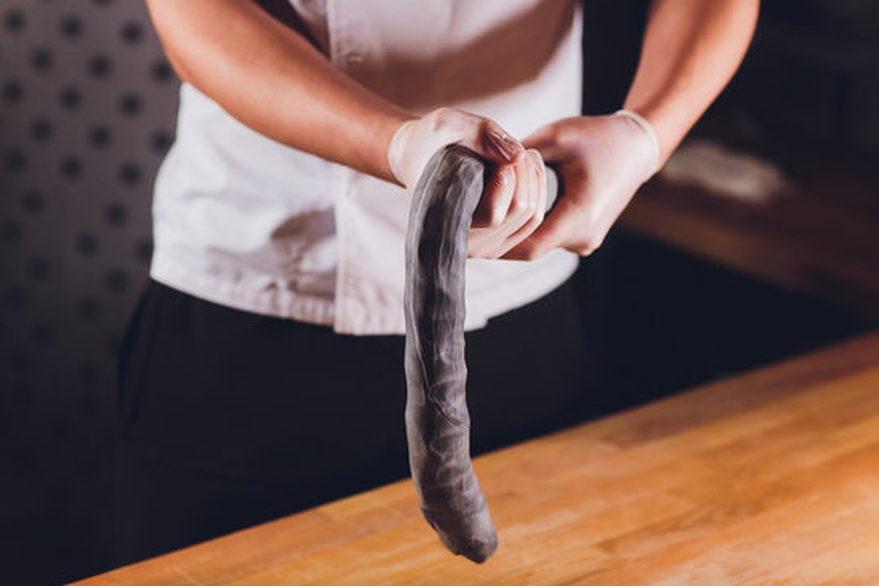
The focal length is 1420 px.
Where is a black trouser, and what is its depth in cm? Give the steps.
Location: (298, 409)
Edges: (116, 448), (588, 357)
Span in pixels = sqrt((588 - 116)**2 + (448 - 357)**2) = 481 px
Real span ~ 49.3 cm
Distance from the camera = focal length * real span / span in pixels = 1420 * 49.3 / 481 = 145.5 cm
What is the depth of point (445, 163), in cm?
106.2
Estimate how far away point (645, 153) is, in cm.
132.3
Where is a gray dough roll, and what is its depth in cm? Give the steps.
Location: (443, 350)
Edges: (443, 148), (453, 552)
Span in pixels = sqrt((453 - 443)**2 + (552 - 148)**2) = 404 px
Real span ~ 30.0 cm
Distance from the camera = focal length * real span / span in pixels = 1420 * 30.0 / 404 = 105.4 cm
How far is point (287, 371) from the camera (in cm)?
143.6
